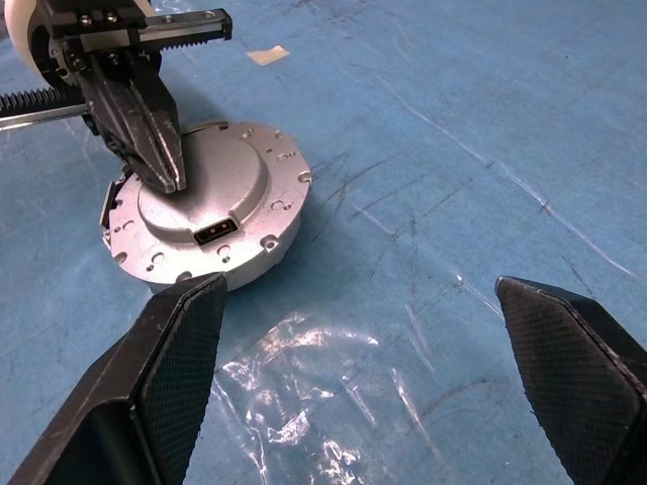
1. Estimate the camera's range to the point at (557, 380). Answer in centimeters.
The range from the camera to the point at (557, 380) is 7.7 cm.
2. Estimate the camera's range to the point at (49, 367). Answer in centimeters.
The range from the camera to the point at (49, 367) is 17.5 cm.
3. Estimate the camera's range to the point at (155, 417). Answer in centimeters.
The range from the camera to the point at (155, 417) is 6.1 cm.
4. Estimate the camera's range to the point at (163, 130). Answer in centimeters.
The range from the camera to the point at (163, 130) is 15.5 cm.
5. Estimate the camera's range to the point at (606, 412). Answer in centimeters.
The range from the camera to the point at (606, 412) is 6.3 cm.
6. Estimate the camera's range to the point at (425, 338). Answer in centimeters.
The range from the camera to the point at (425, 338) is 16.0 cm.
